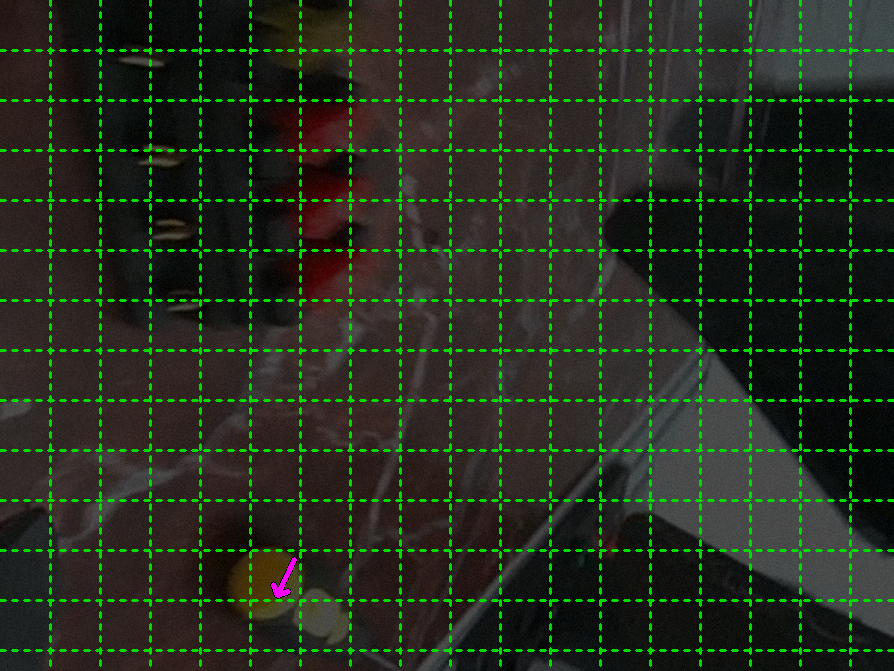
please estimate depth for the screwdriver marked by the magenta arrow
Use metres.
Approximately 0.252 m.

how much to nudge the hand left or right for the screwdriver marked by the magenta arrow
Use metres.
Roughly 0.009 m to the left for the screwdriver marked by the magenta arrow.

